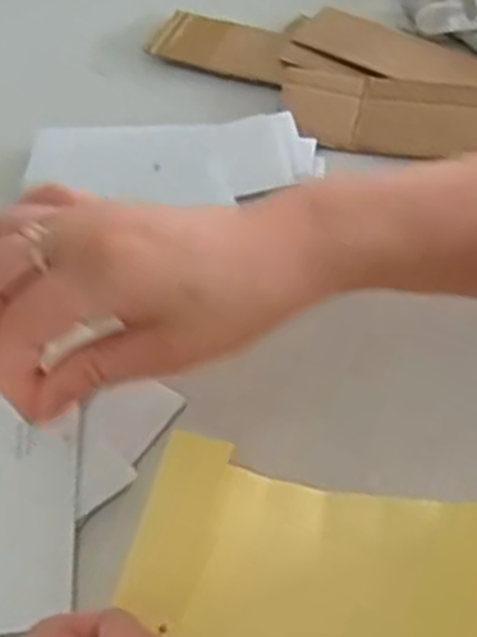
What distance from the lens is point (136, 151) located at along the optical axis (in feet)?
1.643

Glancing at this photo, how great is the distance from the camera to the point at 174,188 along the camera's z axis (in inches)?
19.38

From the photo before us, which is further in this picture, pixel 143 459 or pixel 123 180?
pixel 123 180

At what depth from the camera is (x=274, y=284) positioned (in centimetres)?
33.7

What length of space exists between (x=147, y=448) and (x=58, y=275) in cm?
11.5

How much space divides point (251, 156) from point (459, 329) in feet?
0.485

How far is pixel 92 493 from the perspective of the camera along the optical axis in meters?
0.406

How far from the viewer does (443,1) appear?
0.562 m

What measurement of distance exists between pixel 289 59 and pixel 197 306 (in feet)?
0.916

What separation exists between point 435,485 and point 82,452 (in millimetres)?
158

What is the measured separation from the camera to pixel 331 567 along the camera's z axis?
0.376 m

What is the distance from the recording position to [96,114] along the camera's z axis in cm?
56.9

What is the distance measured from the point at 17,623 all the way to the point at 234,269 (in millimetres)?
163

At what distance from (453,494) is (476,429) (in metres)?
0.034

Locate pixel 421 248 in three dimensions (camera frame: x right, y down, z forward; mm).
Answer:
(71, -27, 351)

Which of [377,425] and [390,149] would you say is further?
[390,149]

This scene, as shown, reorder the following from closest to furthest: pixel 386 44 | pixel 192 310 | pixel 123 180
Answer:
pixel 192 310
pixel 123 180
pixel 386 44

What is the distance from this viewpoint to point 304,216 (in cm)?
34.5

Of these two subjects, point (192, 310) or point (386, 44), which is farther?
point (386, 44)

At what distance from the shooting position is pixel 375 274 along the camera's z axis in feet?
1.150

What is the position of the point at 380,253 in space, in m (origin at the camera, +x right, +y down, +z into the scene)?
(0.054, -0.025, 0.347)

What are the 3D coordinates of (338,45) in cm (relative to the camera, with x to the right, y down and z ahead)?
(6.1, -16.9, 55.5)

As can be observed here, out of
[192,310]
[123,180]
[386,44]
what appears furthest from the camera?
[386,44]
